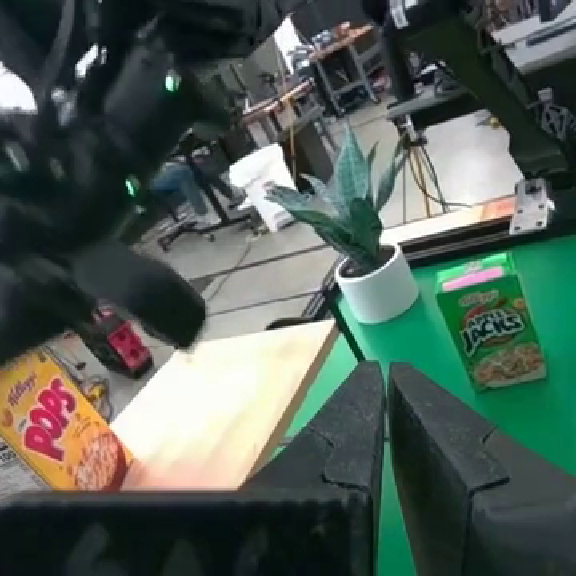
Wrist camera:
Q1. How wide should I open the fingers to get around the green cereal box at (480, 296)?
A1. Close to 2.8 inches.

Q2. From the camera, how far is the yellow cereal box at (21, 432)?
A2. The camera is 12.3 inches from the yellow cereal box at (21, 432).

